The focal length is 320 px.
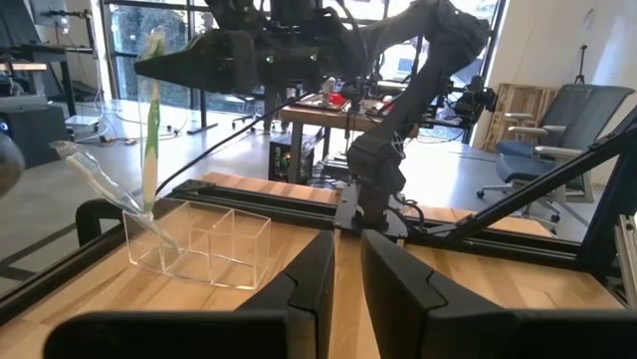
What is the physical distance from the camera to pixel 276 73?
383mm

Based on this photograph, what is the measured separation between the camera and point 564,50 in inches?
142.40

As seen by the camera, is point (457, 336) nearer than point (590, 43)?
Yes

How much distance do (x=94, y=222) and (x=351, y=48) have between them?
0.472 m

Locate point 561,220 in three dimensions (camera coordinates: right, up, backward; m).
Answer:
(2.018, -0.321, -2.668)

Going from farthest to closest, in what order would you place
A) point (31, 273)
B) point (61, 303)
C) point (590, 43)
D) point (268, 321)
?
point (590, 43)
point (31, 273)
point (61, 303)
point (268, 321)

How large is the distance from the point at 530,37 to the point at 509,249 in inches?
162.73

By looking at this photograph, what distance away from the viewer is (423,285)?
67 millimetres

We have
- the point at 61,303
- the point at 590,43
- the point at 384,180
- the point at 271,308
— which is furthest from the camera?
the point at 590,43

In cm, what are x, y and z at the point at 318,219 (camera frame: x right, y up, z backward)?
(-0.5, -6.6, -57.5)

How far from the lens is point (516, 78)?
3806 mm

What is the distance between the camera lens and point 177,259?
44.8cm

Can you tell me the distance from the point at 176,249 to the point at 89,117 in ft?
14.006

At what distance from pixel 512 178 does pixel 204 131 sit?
346.5 centimetres

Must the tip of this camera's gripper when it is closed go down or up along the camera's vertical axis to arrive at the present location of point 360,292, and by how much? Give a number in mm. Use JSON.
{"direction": "down", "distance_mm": 126}

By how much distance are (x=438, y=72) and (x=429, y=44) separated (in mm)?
47

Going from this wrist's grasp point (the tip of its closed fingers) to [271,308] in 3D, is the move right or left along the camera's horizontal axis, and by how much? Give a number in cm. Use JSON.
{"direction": "left", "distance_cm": 1.9}

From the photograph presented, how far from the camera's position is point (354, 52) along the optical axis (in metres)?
0.414

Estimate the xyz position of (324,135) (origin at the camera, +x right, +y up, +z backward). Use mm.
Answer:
(39, 425, -2907)

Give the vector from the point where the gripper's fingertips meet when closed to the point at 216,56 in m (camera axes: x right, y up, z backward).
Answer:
(-0.118, 0.150, -0.224)

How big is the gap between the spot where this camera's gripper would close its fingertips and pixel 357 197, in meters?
0.455

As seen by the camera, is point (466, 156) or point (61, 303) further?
point (466, 156)

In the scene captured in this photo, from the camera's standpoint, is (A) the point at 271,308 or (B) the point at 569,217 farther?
(B) the point at 569,217

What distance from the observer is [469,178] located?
350.5cm

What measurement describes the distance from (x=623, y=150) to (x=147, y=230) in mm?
664

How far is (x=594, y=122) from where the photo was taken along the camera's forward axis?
6.494 ft

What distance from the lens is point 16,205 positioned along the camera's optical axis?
7.090 feet
